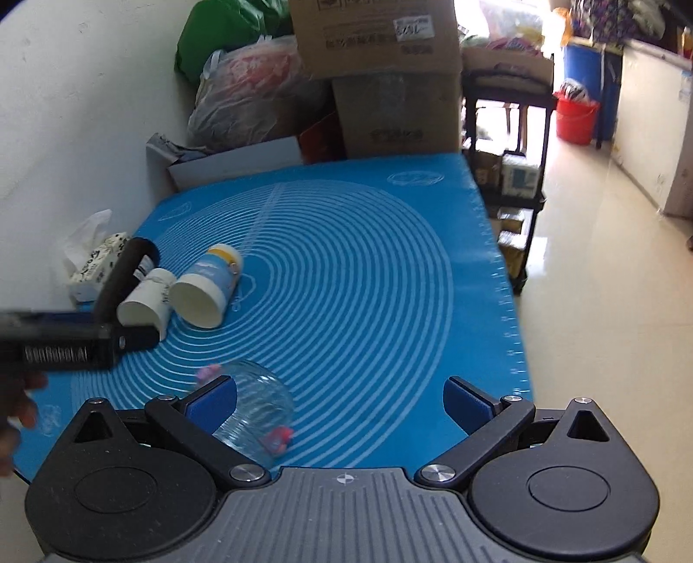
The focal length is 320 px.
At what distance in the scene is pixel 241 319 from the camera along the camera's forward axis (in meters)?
0.357

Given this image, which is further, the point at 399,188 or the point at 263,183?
the point at 263,183

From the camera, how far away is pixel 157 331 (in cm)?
34.6

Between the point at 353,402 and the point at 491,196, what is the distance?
0.639 meters

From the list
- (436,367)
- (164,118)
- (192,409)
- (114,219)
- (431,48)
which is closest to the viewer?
(192,409)

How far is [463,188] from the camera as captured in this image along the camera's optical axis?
1.511ft

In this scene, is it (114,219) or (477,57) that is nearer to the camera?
(477,57)

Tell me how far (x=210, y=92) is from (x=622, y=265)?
4.688ft

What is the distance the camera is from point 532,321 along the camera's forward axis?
0.824 meters

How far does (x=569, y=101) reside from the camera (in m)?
1.365

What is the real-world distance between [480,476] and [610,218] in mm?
1581

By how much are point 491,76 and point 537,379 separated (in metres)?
0.710

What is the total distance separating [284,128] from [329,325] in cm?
50.0

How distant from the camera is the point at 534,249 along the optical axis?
3.311ft

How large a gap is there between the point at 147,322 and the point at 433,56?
56.3cm

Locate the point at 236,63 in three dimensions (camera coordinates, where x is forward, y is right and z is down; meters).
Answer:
(0.551, -0.249, -0.544)

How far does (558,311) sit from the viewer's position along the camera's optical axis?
0.826 metres

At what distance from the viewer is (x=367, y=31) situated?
1.236 feet

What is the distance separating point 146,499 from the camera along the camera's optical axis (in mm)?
43

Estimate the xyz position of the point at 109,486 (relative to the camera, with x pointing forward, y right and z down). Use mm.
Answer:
(43, -46, 35)

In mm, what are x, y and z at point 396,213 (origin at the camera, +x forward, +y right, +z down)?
(438, 70, -127)

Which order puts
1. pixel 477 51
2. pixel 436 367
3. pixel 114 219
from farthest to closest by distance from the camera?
pixel 114 219, pixel 477 51, pixel 436 367
